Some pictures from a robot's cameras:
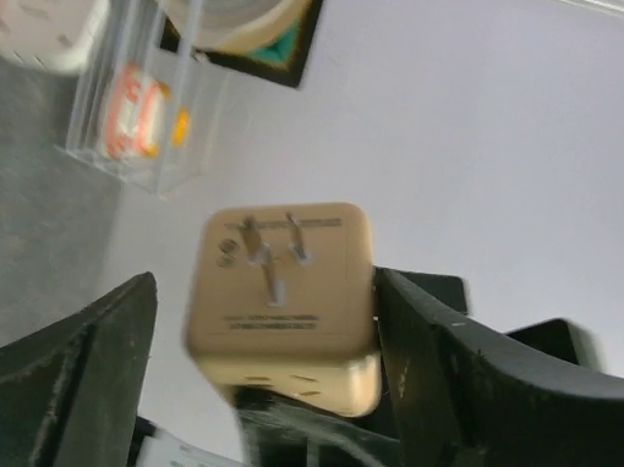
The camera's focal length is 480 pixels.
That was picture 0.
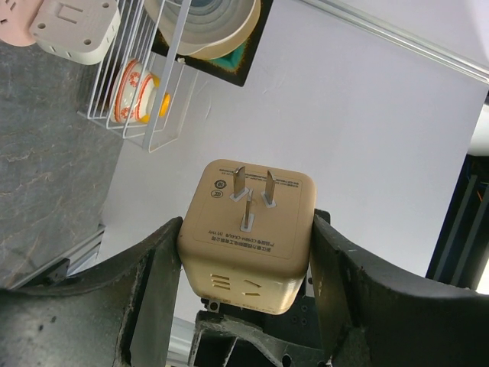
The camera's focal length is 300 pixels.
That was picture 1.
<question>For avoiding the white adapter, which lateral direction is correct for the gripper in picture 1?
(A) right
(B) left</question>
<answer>(A)</answer>
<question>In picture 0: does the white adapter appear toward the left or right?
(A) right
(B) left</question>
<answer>(B)</answer>
